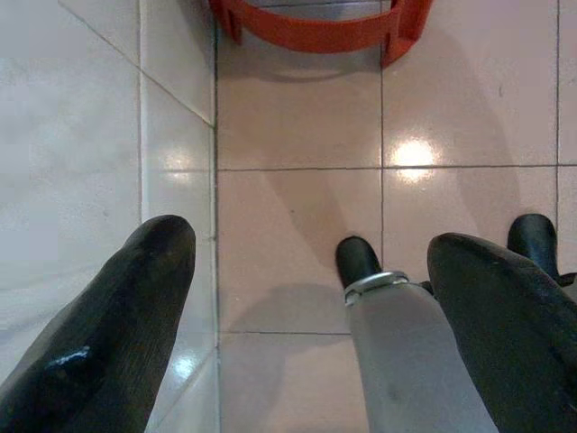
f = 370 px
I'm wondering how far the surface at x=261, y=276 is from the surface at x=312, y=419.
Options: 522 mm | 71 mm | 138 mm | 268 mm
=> 268 mm
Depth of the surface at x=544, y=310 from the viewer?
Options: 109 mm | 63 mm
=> 63 mm
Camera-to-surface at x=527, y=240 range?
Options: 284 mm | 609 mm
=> 609 mm
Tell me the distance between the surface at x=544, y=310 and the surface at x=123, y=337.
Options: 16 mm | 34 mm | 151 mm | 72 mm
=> 72 mm
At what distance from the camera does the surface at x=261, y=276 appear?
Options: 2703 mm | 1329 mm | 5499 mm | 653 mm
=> 653 mm
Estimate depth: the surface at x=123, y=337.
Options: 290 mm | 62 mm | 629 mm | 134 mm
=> 62 mm
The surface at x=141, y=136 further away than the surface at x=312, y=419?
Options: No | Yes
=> No
